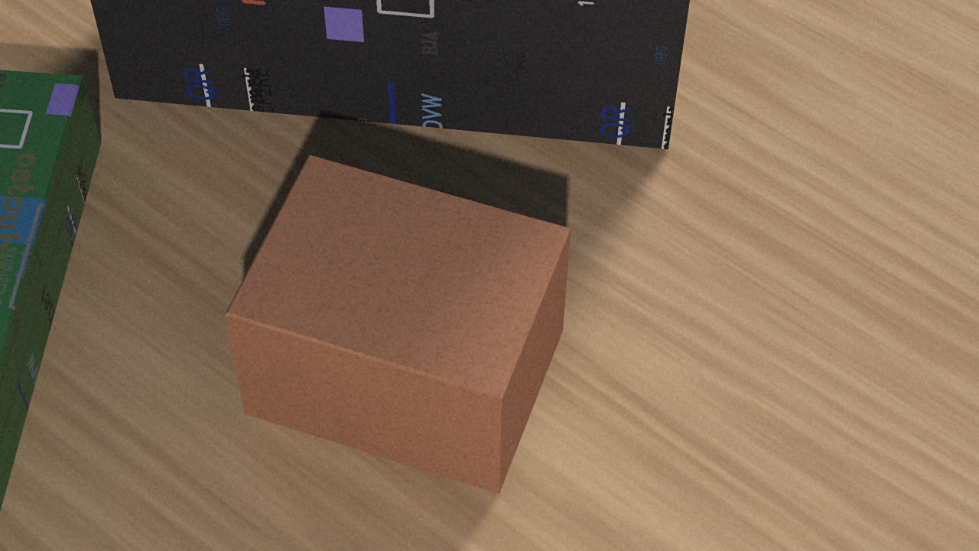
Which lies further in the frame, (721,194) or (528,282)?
(721,194)

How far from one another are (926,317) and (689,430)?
0.307ft

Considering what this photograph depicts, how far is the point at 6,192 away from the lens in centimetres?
57.1

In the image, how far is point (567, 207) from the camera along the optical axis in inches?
24.30

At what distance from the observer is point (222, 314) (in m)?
0.590

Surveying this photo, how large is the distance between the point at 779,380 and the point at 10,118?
0.270 metres

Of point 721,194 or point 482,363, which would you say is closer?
point 482,363

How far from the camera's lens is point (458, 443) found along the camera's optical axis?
0.534 m

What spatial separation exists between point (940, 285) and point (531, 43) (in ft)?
0.531

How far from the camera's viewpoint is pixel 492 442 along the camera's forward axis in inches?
20.72

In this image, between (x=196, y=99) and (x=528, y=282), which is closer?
(x=528, y=282)

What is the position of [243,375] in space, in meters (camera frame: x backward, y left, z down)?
(-0.546, 0.076, 0.031)

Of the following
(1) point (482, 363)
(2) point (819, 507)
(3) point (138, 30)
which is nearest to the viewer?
(1) point (482, 363)

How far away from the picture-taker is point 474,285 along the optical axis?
1.726ft

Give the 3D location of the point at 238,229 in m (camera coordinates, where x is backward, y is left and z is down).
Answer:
(-0.610, 0.087, -0.016)

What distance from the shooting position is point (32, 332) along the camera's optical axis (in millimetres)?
566

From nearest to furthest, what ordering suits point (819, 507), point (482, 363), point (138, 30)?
point (482, 363) < point (819, 507) < point (138, 30)

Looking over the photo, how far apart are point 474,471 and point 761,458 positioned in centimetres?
9.3

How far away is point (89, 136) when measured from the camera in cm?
61.6

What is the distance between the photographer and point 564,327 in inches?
23.15

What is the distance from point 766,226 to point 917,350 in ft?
0.223

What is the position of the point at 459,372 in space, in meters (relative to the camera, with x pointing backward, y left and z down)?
(-0.509, 0.009, 0.028)

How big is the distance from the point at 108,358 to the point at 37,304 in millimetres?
30
